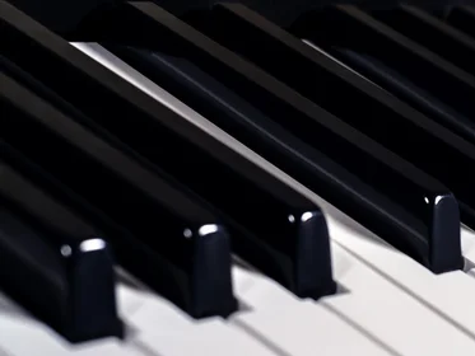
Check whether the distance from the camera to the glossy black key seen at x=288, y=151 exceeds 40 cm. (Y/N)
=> N.
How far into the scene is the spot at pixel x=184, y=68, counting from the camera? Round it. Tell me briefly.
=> The depth is 30 cm.
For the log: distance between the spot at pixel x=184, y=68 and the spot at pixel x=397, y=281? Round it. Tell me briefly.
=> ~6 cm
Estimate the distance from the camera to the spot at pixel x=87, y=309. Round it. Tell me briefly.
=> Estimated at 23 cm.
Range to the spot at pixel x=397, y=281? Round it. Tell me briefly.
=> The camera is 26 cm from the spot at pixel x=397, y=281.
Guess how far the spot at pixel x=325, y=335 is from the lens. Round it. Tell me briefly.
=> Estimated at 24 cm.
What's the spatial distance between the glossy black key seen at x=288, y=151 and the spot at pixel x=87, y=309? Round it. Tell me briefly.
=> I'd say 7 cm.
